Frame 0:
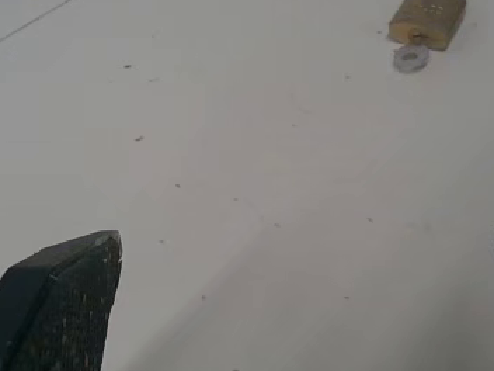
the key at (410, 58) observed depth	21cm
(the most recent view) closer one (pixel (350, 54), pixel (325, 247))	pixel (325, 247)
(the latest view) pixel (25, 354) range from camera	6cm
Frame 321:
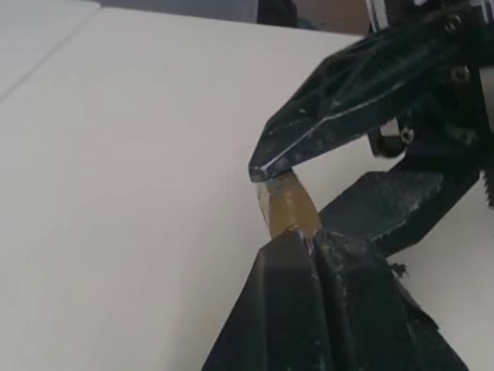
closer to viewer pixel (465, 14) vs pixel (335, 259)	pixel (335, 259)
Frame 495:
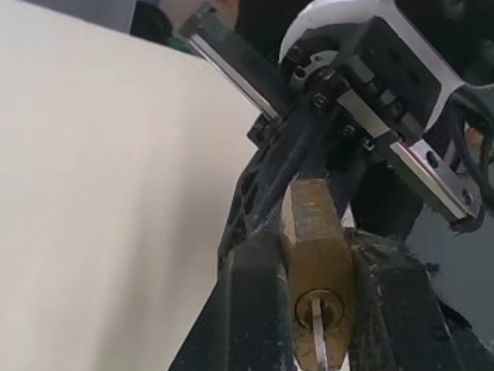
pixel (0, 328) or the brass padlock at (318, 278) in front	the brass padlock at (318, 278)
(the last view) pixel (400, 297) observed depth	7cm
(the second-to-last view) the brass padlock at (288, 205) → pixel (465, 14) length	7cm
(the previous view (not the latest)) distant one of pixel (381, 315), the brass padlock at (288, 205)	the brass padlock at (288, 205)
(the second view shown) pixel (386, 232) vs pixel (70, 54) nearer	pixel (386, 232)
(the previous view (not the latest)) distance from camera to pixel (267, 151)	12cm
